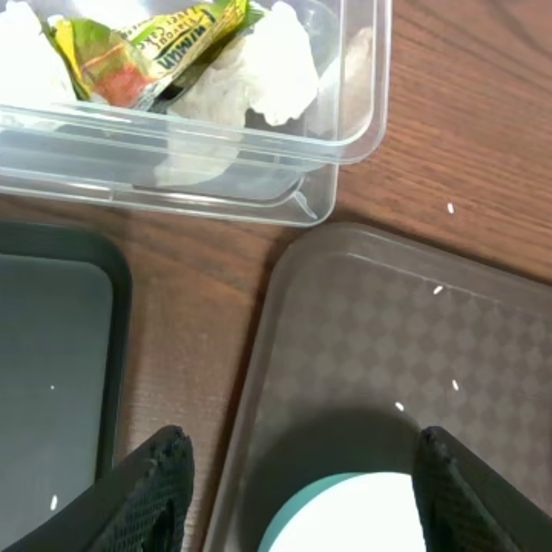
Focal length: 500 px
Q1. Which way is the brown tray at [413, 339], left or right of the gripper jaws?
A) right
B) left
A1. A

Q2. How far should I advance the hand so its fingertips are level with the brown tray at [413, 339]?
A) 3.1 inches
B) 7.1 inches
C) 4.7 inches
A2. B

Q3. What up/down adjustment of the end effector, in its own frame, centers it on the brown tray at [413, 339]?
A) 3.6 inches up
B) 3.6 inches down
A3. B

